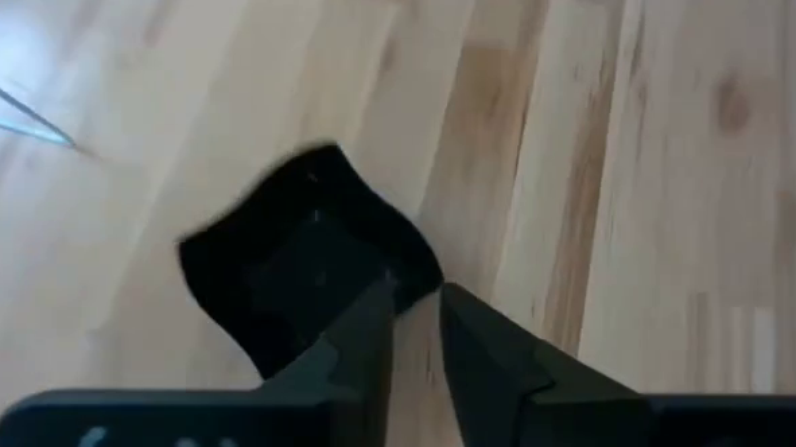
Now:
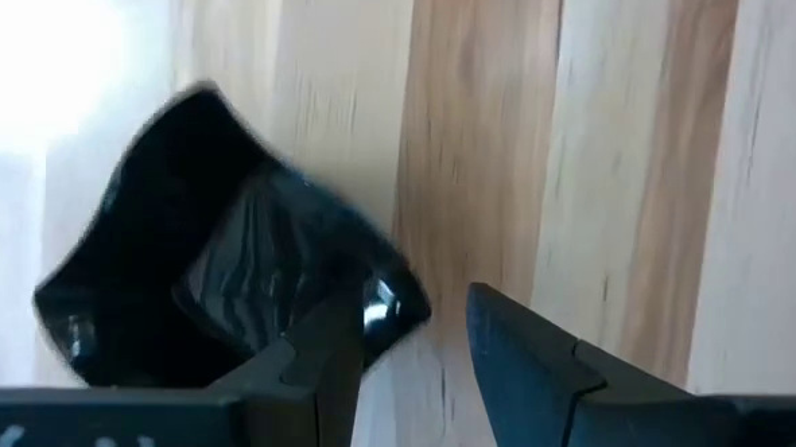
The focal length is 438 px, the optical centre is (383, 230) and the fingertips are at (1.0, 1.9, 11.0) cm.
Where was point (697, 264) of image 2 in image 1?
[582, 303]
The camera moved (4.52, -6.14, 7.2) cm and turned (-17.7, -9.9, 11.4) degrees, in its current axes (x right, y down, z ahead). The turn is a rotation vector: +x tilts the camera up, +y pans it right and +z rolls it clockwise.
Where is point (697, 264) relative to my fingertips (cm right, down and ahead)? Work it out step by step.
Same point in image 1: (582, 303)
Lens distortion: small
With the camera's turn undone = (582, 303) rotated by (17.7, 9.9, -11.4) degrees = (683, 114)
Shift in y = 114 − 264 = -150 px
Pixels from centre = 114 − 230 = -116 px
Depth = (focal length × move down − pixels from centre × move ahead) / shift = (438 × (-6.14) − (-116) × 7.2) / (-150) = (-2689.32 − (-835.2)) / (-150) = -1854.12 / (-150) = 12.4 cm
Right of the camera = (x − centre x) × depth / focal length = (697 − 383) × 12.4 / 438 = 8.9 cm
Down from the camera = (y − centre y) × depth / focal length = (264 − 230) × 12.4 / 438 = 1.0 cm
Offset = (right, down, depth) − fingertips = (8.9, 1.0, 12.4) − (1.0, 1.9, 11.0) = (7.9, -0.9, 1.4) cm
Would closing now pinch that exact spot? no
